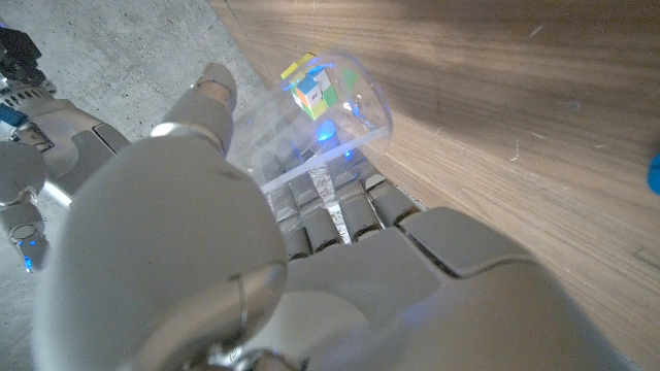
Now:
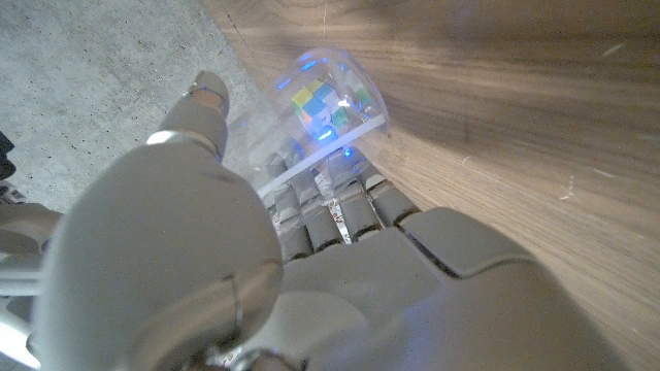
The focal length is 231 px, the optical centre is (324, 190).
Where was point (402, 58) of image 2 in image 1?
[383, 35]
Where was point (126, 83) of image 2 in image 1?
[114, 59]
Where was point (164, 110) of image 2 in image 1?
[155, 88]
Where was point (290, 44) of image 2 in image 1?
[280, 21]
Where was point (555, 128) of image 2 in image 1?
[503, 98]
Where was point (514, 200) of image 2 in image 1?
[477, 165]
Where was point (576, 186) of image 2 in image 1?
[521, 147]
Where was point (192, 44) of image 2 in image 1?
[181, 18]
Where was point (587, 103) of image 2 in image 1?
[523, 75]
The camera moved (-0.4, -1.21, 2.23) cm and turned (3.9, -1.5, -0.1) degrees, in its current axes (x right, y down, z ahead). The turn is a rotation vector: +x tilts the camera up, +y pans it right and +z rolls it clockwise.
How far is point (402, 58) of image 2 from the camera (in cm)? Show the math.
Match in image 1: (383, 35)
Lens distortion: small, but non-square pixels can throw off triangulation
Depth ≈ 15.8 cm
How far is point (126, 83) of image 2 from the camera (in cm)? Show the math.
Match in image 1: (114, 59)
Lens distortion: small, but non-square pixels can throw off triangulation
Depth ≈ 62.6 cm
